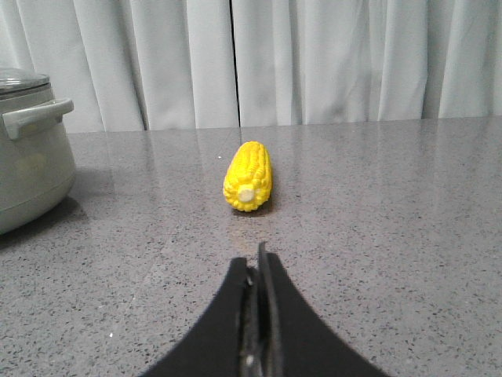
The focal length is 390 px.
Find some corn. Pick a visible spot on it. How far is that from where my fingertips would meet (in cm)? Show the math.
Where the fingertips would meet: at (258, 285), depth ≈ 11.7 cm
Corn: at (248, 180), depth ≈ 38.2 cm
Ahead = object depth − fingertip depth = 38.2 − 11.7 = 26.5 cm
Right of the fingertips ≈ -0.3 cm
Down from the fingertips ≈ -3.1 cm
Total distance = √(ahead² + right² + down²) = √(26.5² + (-0.3)² + (-3.1)²) = 26.7 cm
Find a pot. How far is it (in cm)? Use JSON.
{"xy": [37, 162], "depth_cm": 38.0}
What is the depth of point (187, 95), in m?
0.778
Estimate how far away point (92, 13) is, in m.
0.717
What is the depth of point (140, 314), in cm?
26.5
